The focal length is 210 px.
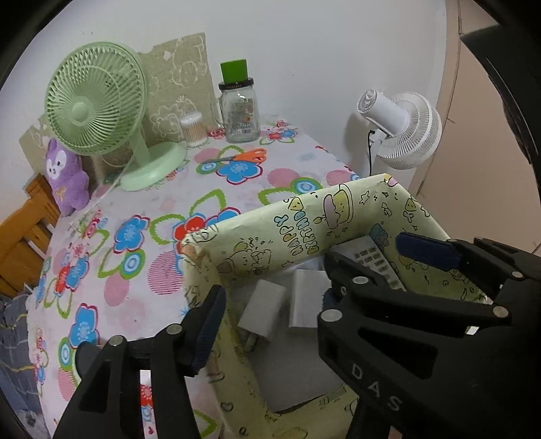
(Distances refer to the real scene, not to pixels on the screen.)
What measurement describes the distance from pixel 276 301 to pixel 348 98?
699mm

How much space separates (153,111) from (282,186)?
15.54 inches

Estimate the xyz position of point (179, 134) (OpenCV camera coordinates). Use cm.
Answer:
(-24.7, -26.8, 46.3)

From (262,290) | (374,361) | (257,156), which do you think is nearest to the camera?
(374,361)

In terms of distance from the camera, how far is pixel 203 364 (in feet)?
0.23

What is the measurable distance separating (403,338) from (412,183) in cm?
133.3

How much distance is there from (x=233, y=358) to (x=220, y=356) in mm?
18

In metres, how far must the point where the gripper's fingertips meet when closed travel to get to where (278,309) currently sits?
0.04

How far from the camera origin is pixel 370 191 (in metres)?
0.18

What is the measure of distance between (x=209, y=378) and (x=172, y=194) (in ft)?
1.05

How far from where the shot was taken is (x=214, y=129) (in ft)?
1.59

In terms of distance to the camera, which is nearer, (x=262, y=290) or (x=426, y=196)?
(x=262, y=290)

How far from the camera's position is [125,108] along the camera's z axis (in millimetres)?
210

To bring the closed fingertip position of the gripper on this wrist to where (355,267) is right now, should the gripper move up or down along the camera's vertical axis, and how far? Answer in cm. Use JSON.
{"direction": "up", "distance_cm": 1.9}

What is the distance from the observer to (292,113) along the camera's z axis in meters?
0.55

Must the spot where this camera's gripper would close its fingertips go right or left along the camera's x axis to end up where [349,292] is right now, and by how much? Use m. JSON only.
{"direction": "right", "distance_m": 0.033}

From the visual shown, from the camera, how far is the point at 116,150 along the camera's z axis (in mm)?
400

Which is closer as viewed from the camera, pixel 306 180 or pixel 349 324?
pixel 349 324

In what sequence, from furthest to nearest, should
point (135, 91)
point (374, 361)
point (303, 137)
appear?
point (303, 137)
point (135, 91)
point (374, 361)

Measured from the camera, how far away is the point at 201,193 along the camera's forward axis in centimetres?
32.1

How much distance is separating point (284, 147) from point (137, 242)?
0.32 m

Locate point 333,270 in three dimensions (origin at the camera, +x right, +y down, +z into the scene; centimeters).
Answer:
(3.3, 1.9, 10.8)

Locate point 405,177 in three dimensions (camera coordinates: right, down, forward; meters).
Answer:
(0.822, -0.361, 1.066)

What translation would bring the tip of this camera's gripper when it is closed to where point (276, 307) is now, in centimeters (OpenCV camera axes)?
(0.3, 2.2, 2.8)

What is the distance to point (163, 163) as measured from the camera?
36.9 cm

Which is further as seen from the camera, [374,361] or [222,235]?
[222,235]

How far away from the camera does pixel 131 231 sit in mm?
283
